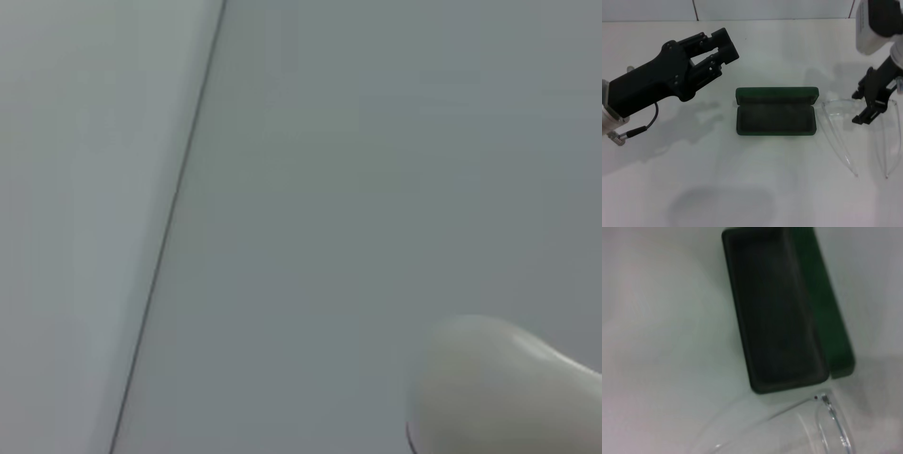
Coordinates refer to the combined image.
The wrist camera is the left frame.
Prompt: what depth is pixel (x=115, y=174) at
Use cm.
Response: 84.3 cm

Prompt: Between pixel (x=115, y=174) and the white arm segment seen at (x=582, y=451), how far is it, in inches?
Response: 16.1 in

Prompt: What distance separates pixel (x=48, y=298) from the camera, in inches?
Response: 30.5 in

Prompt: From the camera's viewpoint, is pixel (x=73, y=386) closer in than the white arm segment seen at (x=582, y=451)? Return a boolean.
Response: false

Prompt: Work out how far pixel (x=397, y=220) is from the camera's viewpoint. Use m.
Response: 0.900 m

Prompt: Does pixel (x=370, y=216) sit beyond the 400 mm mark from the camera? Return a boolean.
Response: true

